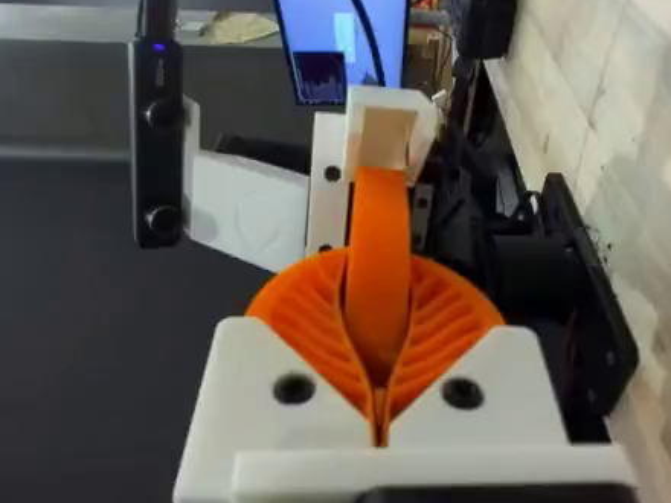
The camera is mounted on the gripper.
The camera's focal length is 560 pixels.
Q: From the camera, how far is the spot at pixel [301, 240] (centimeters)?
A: 30.1
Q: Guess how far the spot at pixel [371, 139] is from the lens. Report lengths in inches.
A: 8.7
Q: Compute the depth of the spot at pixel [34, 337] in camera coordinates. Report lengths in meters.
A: 2.626
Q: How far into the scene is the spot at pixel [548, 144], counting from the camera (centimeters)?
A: 50.7
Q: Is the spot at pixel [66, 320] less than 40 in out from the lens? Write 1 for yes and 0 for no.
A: 0
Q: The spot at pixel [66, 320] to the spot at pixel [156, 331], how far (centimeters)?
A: 43.7
